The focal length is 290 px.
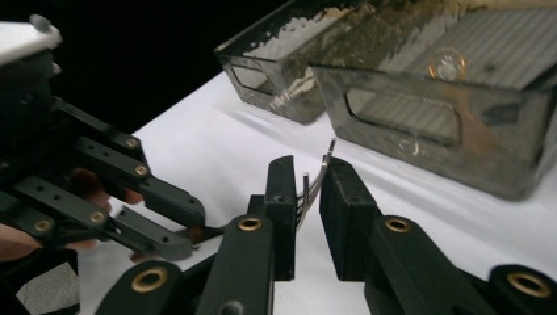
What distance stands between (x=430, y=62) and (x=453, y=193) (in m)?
0.171

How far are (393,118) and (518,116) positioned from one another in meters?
0.086

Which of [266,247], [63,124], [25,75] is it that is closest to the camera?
[266,247]

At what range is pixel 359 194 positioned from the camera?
76 mm

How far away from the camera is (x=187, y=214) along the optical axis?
0.156 metres

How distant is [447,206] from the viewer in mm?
176

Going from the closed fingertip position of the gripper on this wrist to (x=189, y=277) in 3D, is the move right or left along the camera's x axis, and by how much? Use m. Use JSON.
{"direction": "left", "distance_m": 0.028}

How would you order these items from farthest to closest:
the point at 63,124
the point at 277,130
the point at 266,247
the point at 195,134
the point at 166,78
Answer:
1. the point at 166,78
2. the point at 195,134
3. the point at 277,130
4. the point at 63,124
5. the point at 266,247

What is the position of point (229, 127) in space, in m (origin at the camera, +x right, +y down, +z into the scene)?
(-0.062, -0.039, 0.365)

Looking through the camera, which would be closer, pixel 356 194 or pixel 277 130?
pixel 356 194

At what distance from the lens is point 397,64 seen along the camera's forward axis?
0.293 m

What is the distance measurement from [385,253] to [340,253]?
0.056 ft

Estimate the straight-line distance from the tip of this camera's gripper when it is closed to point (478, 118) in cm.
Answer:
10.1

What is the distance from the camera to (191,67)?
0.682 m

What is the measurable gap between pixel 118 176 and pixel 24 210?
45mm

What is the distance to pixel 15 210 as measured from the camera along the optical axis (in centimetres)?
13.5

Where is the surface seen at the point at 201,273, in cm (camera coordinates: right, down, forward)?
(-1.7, 2.5, 6.3)

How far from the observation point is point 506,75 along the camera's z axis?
236 mm

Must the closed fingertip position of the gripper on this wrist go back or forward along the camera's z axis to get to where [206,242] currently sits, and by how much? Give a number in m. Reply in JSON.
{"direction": "forward", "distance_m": 0.051}

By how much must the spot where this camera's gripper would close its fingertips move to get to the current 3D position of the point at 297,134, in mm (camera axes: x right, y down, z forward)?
(11, -33, 182)

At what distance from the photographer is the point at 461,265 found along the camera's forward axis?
0.150 m

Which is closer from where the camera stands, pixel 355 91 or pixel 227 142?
pixel 355 91

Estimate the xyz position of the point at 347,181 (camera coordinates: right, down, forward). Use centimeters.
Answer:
(2.1, 0.7, 8.4)

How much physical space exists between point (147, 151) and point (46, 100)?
0.261 m

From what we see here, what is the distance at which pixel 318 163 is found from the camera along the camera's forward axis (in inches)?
9.89

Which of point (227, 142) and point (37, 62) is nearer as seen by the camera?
point (37, 62)

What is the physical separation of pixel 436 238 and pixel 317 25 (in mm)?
377
